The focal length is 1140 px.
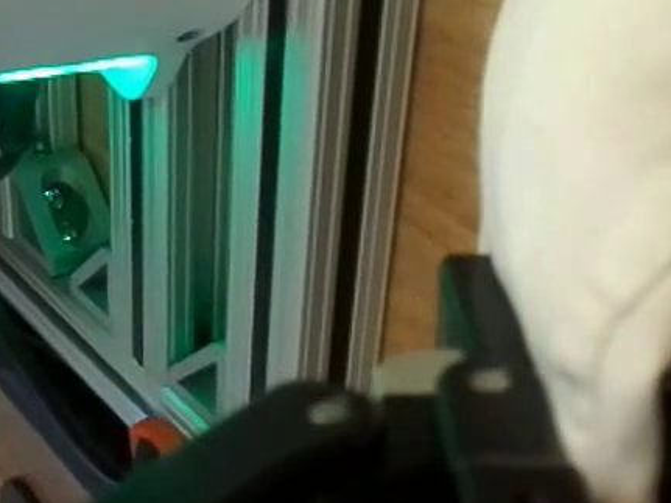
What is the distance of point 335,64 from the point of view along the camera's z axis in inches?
13.85

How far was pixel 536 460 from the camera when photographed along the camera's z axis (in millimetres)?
107

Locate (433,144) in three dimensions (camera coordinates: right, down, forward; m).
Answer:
(0.030, -0.034, 0.355)

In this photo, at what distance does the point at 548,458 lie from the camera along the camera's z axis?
0.359 feet

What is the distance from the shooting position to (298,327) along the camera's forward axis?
0.405m

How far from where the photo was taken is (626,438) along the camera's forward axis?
0.398 ft

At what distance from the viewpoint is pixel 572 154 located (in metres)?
0.142

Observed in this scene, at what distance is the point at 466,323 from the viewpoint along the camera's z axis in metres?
0.148

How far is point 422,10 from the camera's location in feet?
1.125

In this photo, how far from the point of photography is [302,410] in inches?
4.68

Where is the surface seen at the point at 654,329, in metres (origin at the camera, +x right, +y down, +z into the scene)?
(0.036, 0.009, 0.129)
